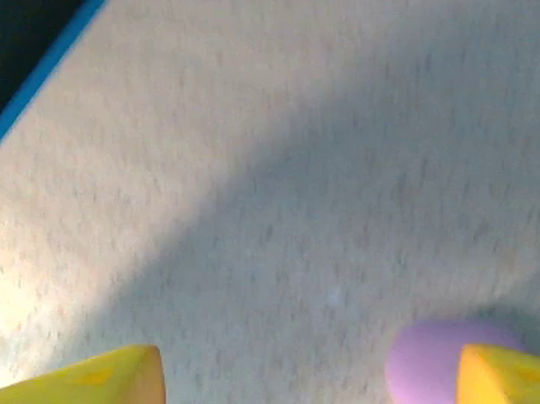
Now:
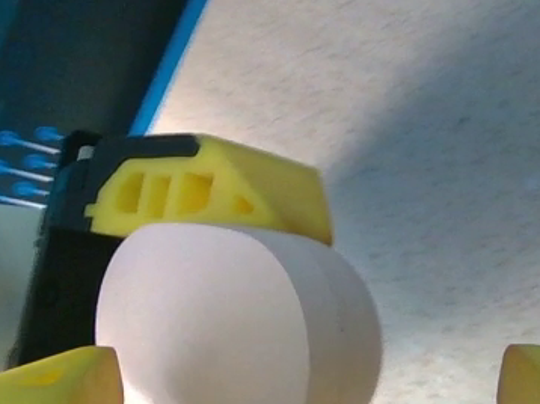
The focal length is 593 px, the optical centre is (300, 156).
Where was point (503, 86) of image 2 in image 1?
[310, 201]
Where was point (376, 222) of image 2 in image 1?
[169, 341]
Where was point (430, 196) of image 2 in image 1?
[229, 312]
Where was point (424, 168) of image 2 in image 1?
[226, 281]
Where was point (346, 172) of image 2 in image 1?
[144, 286]
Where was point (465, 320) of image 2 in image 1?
out of view
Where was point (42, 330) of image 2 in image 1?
out of view
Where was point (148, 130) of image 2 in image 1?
out of view
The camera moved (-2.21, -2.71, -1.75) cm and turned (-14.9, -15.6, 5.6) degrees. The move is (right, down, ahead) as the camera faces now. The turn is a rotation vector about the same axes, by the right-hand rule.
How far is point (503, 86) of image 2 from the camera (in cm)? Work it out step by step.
Match in image 1: (310, 201)
Lens distortion: small
Without the rotation = (310, 201) rotated by (14.9, 15.6, -5.6) degrees = (475, 34)
Disparity in y = 34 - 86 = -52 px
Pixels from centre = 34 - 156 = -122 px
Depth = (focal length * move down - pixels from centre * move ahead) / disparity = (593 * (-2.71) - (-122) * (-1.75)) / (-52) = (-1607.03 - 213.5) / (-52) = -1820.53 / (-52) = 35.0 cm
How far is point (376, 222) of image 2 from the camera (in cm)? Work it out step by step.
Match in image 1: (169, 341)
Lens distortion: small
Without the rotation = (169, 341) rotated by (14.9, 15.6, -5.6) degrees = (345, 182)
Disparity in y = 182 - 222 = -40 px
Pixels from centre = 182 - 156 = 26 px
Depth = (focal length * move down - pixels from centre * move ahead) / disparity = (593 * (-2.71) - 26 * (-1.75)) / (-40) = (-1607.03 - (-45.5)) / (-40) = -1561.53 / (-40) = 39.0 cm
